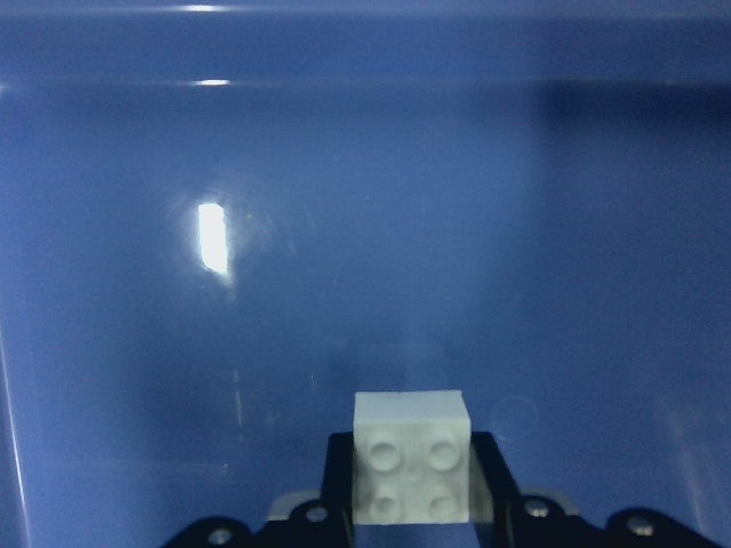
[request] I'm wondering how far the surface at (47, 510) is from the surface at (414, 265). [cm] Return JSON.
[reply] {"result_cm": 16}
[request] How far would I have to move to get from the surface at (179, 306) to the surface at (224, 432) in a straight line? [cm] Return JSON.
[reply] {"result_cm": 5}
[request] Find the depth of the surface at (414, 265). [cm] Return JSON.
[reply] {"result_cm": 17}
[request] how far away is the surface at (139, 204) from the surface at (444, 121)
[cm] Return JSON.
[reply] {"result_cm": 10}
[request] depth of the surface at (139, 204)
[cm] Return JSON.
[reply] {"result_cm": 17}
[request] Camera-to-surface at (217, 271) range? [cm] Return JSON.
[reply] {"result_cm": 17}
